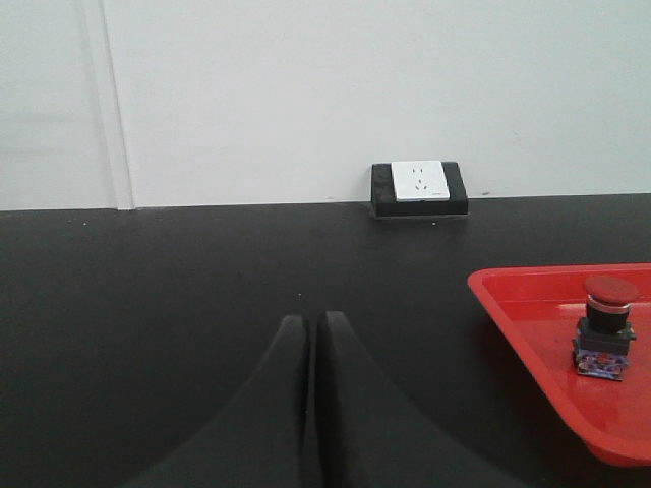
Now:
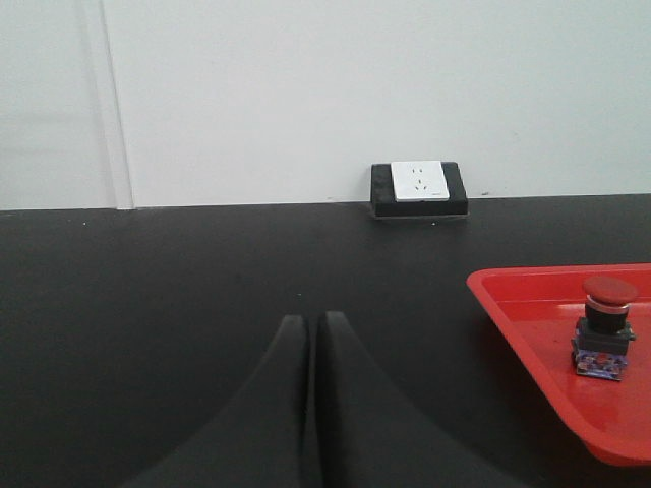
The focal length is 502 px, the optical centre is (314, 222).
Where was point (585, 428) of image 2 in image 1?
[586, 428]
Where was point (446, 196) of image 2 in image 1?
[446, 196]
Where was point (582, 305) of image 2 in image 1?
[583, 305]
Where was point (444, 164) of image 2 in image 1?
[444, 164]
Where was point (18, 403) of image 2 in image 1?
[18, 403]
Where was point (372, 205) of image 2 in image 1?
[373, 205]
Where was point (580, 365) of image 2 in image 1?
[581, 365]
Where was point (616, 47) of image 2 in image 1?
[617, 46]
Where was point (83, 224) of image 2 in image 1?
[84, 224]
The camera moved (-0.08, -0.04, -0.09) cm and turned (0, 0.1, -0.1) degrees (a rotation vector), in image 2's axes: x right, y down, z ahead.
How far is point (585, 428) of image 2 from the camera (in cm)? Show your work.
In image 1: (586, 428)
Lens distortion: small
With the camera's turn undone = (586, 428) rotated by (0, -0.1, 0.1) degrees = (585, 428)
Disparity in x = 585 - 585 = 0 px, too small to triangulate
Depth by eye ≈ 30.7 cm
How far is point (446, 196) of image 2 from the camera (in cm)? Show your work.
In image 1: (446, 196)
Lens distortion: small
With the camera's turn undone = (446, 196) rotated by (0, -0.1, 0.1) degrees = (445, 196)
Disparity in x = 445 - 446 = -1 px, too small to triangulate
Depth by eye ≈ 79.9 cm
